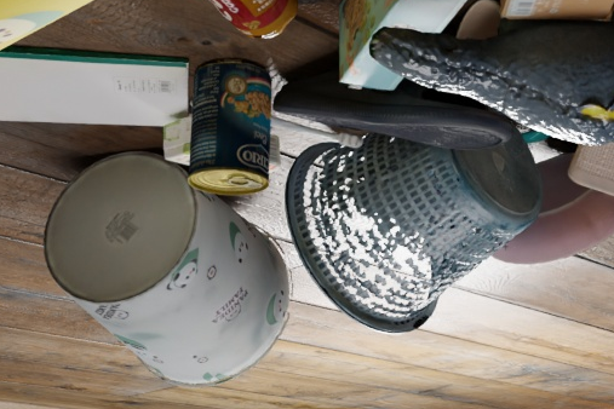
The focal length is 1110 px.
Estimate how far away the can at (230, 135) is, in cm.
105.2
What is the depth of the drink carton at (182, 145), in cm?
116.3
